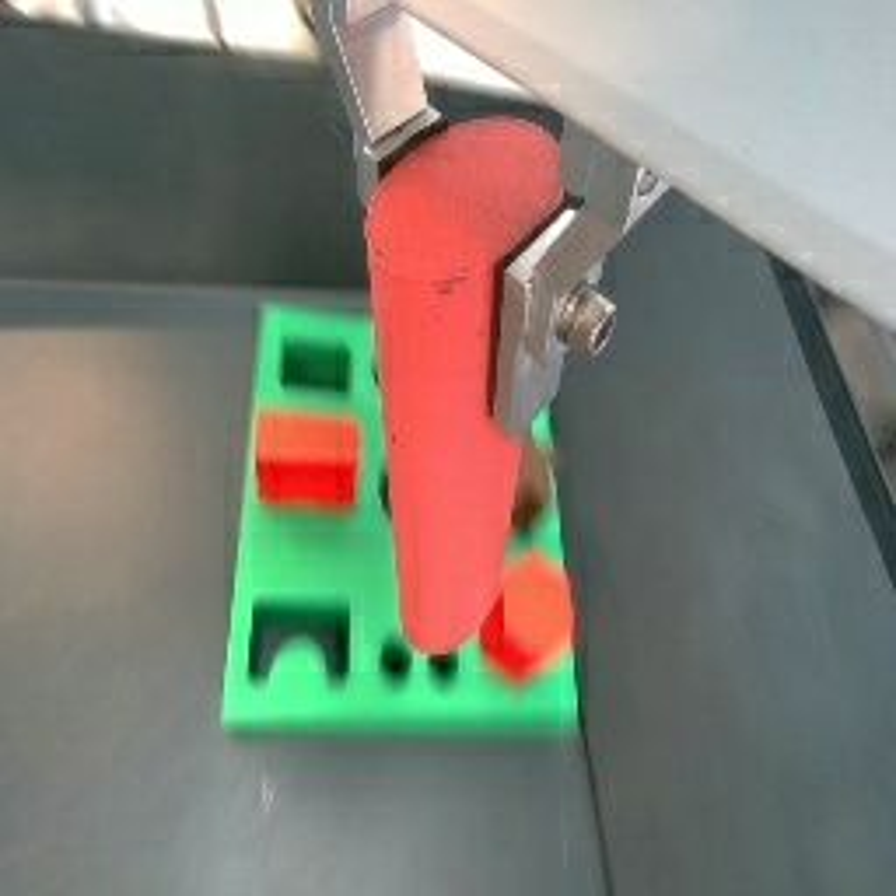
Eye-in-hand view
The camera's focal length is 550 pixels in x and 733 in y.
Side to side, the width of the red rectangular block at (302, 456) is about 5.9 cm.
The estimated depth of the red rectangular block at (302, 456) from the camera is 33.2 cm.
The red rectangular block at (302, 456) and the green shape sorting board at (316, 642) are 11.3 cm apart.
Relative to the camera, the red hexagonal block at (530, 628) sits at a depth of 32.8 cm.
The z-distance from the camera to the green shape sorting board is 38.6 cm.
